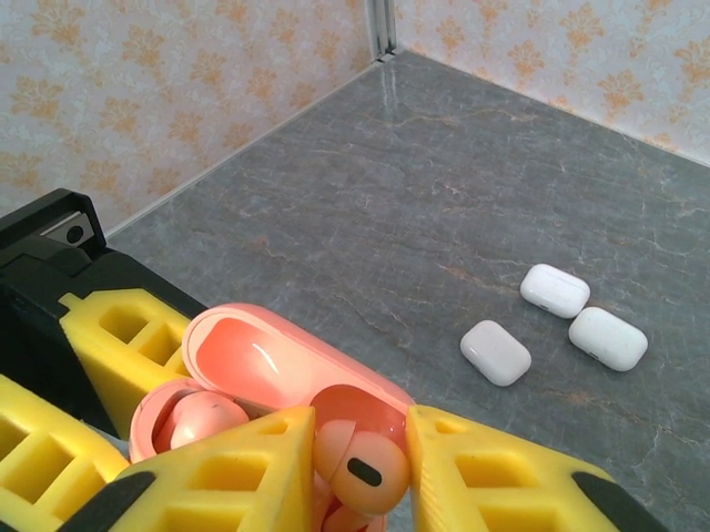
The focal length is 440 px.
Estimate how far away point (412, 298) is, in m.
0.46
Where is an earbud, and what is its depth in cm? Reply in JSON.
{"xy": [201, 415], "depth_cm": 8.7}
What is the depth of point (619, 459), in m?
0.34
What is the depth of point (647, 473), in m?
0.33
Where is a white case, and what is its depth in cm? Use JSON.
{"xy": [602, 335], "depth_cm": 38.2}
